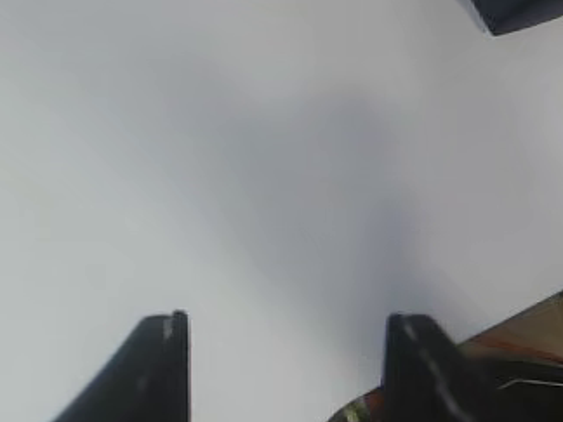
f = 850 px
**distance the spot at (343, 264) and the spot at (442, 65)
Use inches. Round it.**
4 in.

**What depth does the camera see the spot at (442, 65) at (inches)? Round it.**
16 in.

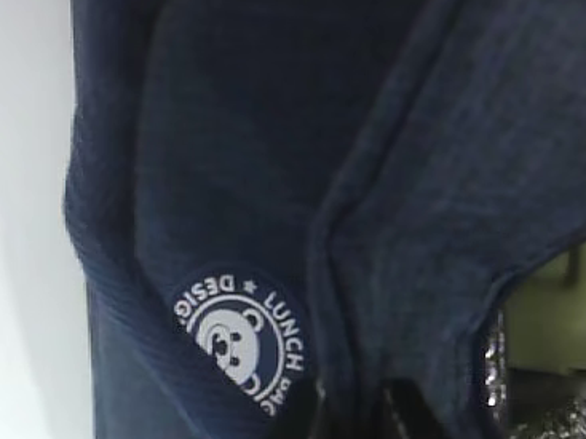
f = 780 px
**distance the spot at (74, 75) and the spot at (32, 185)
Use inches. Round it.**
1 in.

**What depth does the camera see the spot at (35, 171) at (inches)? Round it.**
8 in.

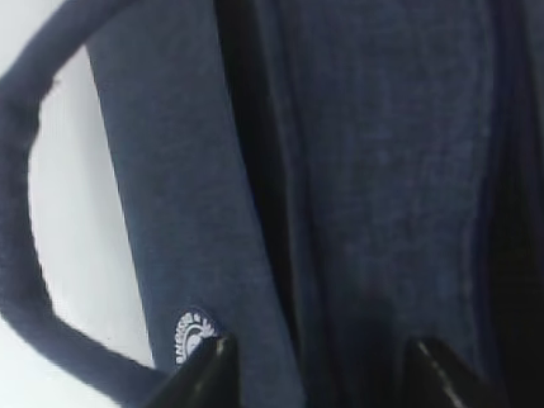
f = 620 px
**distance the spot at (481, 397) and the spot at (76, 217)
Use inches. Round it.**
7 in.

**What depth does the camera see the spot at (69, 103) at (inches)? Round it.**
10 in.

